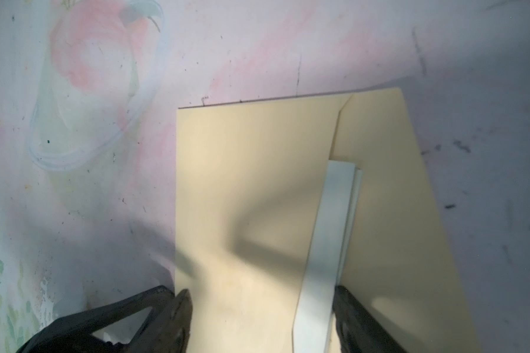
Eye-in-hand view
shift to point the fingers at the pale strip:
Right by 3.3 cm; up by 1.9 cm.
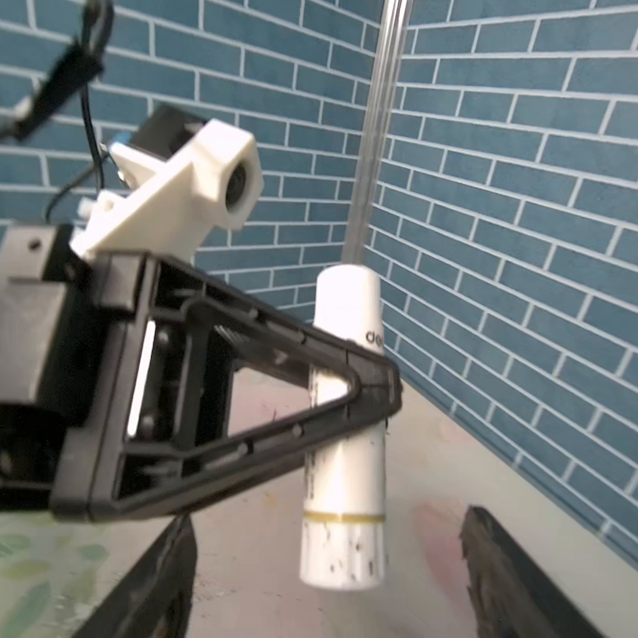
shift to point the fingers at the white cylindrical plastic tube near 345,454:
Right by 0.7 cm; up by 0.2 cm.
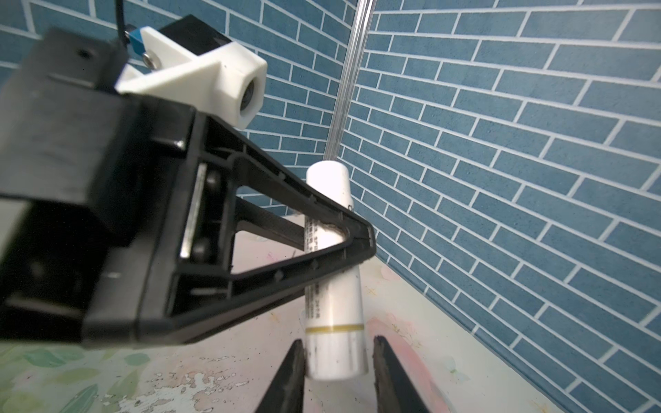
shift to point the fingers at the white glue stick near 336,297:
Right by 0.1 cm; up by 2.0 cm.
